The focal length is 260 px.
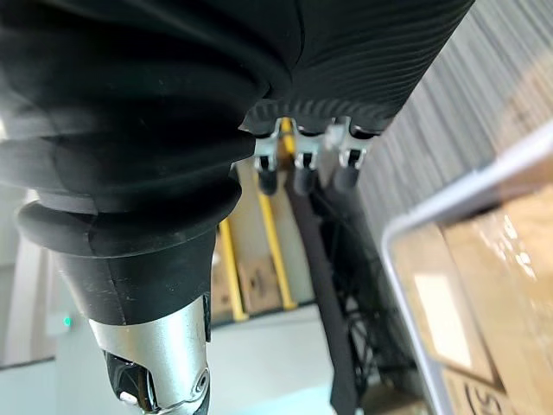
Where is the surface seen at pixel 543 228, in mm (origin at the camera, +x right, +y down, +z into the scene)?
(231, 9, 217)

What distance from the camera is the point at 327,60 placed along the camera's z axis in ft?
0.23

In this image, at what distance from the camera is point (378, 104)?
92 millimetres

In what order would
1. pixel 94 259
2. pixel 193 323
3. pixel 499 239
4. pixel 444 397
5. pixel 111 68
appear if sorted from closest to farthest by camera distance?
1. pixel 111 68
2. pixel 94 259
3. pixel 193 323
4. pixel 499 239
5. pixel 444 397

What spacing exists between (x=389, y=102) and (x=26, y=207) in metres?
0.11

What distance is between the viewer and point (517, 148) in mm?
222

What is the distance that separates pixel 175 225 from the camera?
6.2 cm

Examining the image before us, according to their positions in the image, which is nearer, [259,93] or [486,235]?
[259,93]

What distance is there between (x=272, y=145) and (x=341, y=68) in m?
0.08

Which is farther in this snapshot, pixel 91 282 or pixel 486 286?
pixel 486 286

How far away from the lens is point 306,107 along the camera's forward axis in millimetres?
94

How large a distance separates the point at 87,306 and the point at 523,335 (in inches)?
12.96

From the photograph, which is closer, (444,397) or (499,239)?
(499,239)

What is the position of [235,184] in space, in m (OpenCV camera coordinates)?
(-0.011, -0.010, 0.079)

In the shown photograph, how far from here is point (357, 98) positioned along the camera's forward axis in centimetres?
8.8

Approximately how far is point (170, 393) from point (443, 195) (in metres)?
0.33

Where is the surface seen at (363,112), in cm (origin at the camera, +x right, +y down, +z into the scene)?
(3.5, -4.0, 9.8)

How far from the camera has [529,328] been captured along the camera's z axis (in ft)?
0.73

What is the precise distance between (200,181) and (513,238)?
0.29 m

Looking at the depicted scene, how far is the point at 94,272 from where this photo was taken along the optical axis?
67 mm

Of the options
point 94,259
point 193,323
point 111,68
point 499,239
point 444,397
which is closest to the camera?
point 111,68

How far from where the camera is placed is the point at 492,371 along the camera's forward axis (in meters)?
0.27

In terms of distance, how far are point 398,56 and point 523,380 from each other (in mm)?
328
